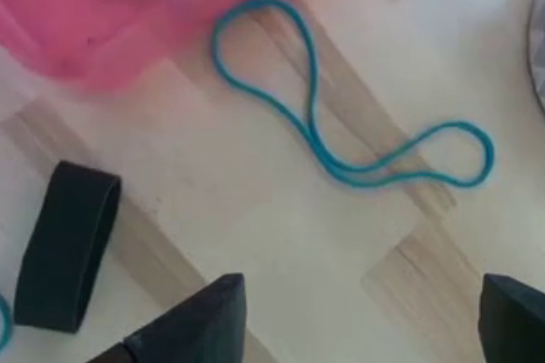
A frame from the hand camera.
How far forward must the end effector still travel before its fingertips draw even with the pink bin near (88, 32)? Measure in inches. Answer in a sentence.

Projected onto the approach axis, the distance from the fingertips to the pink bin near (88, 32) comes to 4.4 inches.

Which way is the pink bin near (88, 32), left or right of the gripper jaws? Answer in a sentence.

The lateral correction needed for the pink bin near (88, 32) is to the left.

